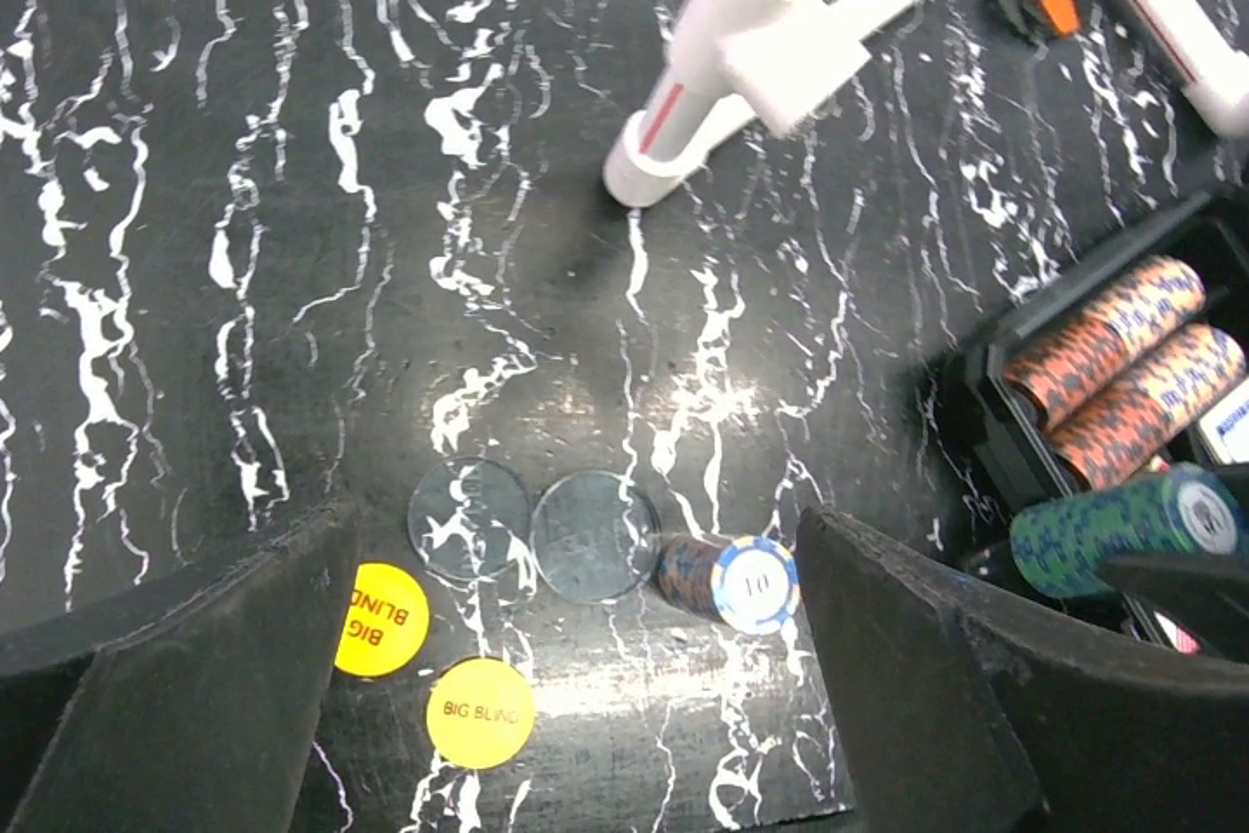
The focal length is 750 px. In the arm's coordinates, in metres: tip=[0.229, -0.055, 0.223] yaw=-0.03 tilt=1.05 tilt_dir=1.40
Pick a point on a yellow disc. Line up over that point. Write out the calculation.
Yellow disc: pixel (479, 707)
Spot straight below the gripper: (474, 527)
Error right in the picture: about 0.004 m
Error up in the picture: about -0.080 m
Picture right, in the arm's axes = (cos(yaw), sin(yaw)) = (cos(-0.03), sin(-0.03)) = (1.000, -0.030)
Picture up, in the arm's axes = (-sin(yaw), cos(yaw)) = (0.030, 1.000)
Move = error right * picture right + error up * picture up = 0.004 * (1.000, -0.030) + (-0.080) * (0.030, 1.000) = (0.002, -0.080) m
New position = tip + move = (0.229, -0.055) + (0.002, -0.080) = (0.231, -0.135) m
Distance to move = sqrt(0.002^2 + (-0.080)^2) = 0.080 m
Lined up already (within 0.02 m)? 0.080 >= 0.02, so no
